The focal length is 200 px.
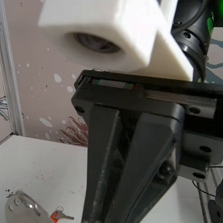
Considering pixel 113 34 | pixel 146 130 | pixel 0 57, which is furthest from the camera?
pixel 0 57

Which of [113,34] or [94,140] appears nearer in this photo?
[113,34]

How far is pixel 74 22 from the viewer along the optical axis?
58 mm

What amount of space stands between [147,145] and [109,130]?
0.024 meters

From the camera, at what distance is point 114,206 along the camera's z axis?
0.345ft

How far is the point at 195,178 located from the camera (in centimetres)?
15.0

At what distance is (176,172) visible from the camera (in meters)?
0.145

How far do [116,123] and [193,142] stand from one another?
50 millimetres

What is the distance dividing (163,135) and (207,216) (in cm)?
51.0

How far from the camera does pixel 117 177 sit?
0.392ft

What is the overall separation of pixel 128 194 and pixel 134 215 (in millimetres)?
27

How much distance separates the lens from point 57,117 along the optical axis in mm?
831

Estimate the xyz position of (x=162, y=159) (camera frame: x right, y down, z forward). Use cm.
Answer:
(2.6, 2.4, 11.0)

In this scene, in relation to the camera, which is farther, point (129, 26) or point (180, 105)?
point (180, 105)

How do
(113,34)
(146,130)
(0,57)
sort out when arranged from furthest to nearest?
(0,57) → (146,130) → (113,34)

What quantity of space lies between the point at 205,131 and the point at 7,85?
2.782 ft

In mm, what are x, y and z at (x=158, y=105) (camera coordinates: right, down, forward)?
(25, -3, 116)

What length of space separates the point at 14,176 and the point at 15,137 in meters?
0.248

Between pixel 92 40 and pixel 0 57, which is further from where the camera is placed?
pixel 0 57

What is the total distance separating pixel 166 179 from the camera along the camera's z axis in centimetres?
13.9

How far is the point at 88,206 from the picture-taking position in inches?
4.28

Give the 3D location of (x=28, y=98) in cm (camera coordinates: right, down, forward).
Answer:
(-35.7, -4.9, 83.4)

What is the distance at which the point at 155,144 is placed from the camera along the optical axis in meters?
0.108
